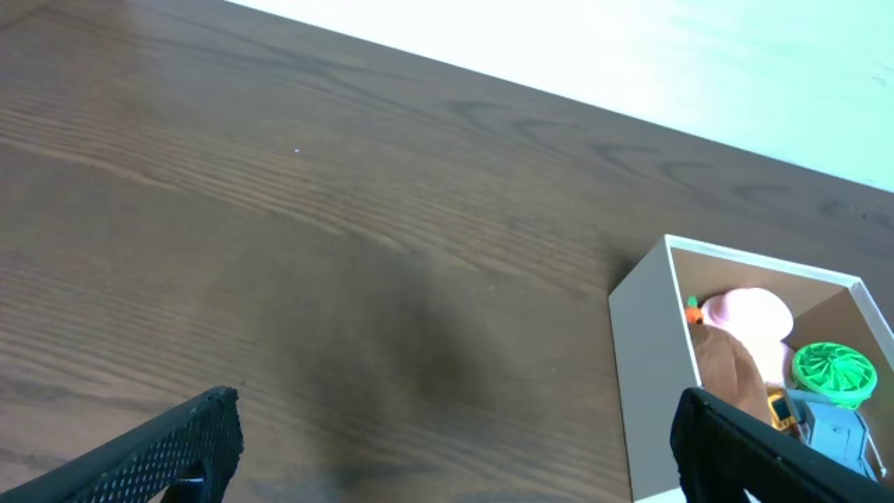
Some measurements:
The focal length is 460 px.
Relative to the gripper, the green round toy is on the right.
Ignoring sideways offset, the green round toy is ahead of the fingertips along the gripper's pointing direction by 8.0 inches.
